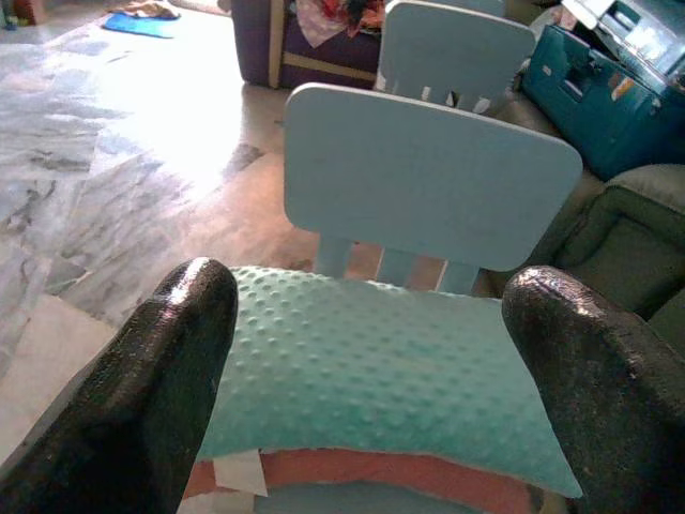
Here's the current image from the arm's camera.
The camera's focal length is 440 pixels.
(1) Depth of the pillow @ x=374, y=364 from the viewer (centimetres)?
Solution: About 45.1 cm
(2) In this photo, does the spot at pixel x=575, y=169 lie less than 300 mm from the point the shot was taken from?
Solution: No
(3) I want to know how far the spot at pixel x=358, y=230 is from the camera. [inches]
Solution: About 23.1 in
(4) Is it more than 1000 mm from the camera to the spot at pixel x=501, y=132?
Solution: No
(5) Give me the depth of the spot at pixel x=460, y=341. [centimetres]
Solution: About 49.7 cm
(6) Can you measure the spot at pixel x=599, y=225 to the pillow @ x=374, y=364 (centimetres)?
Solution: About 61.4 cm
